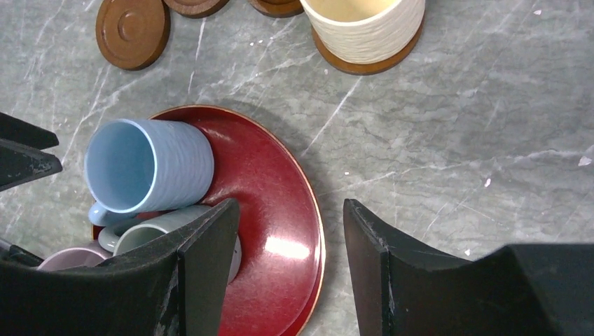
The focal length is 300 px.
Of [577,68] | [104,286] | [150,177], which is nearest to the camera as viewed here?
[104,286]

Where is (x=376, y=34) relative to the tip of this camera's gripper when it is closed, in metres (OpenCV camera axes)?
(0.062, -0.120, 0.082)

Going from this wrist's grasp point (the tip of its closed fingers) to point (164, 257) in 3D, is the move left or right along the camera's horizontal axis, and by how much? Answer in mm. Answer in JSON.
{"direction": "left", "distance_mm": 29}

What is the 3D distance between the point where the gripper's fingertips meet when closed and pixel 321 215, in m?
0.177

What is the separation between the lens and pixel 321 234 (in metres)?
0.291

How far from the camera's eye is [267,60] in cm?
33.6

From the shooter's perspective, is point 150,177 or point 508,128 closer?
point 508,128

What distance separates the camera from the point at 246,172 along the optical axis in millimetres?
342

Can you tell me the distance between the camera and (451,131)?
0.283 metres

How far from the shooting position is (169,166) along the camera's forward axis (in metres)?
0.284

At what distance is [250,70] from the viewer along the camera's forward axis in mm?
342

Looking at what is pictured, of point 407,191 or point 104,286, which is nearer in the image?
point 104,286

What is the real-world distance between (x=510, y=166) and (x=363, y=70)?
16.0cm

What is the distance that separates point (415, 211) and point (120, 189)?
302 millimetres

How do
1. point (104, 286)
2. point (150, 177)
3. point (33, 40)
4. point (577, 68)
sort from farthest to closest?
point (33, 40) → point (150, 177) → point (577, 68) → point (104, 286)

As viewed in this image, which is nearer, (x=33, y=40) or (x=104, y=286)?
(x=104, y=286)

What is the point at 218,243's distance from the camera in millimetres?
115

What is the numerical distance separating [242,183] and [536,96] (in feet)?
0.971

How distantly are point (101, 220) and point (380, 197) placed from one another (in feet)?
0.941

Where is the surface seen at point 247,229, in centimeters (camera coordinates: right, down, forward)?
(-6.2, 7.2, 34.4)

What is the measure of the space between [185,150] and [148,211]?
68 millimetres

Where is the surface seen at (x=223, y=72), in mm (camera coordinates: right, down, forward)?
(-92, -109, 352)

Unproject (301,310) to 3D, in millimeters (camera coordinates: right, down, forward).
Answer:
(-1, 154, 325)

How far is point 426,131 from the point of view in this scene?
28.9 centimetres

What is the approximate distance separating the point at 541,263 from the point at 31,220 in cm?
60.8

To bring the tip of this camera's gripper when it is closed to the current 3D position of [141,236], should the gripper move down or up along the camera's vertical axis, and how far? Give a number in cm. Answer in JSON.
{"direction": "down", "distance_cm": 4.9}

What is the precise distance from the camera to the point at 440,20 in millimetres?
284
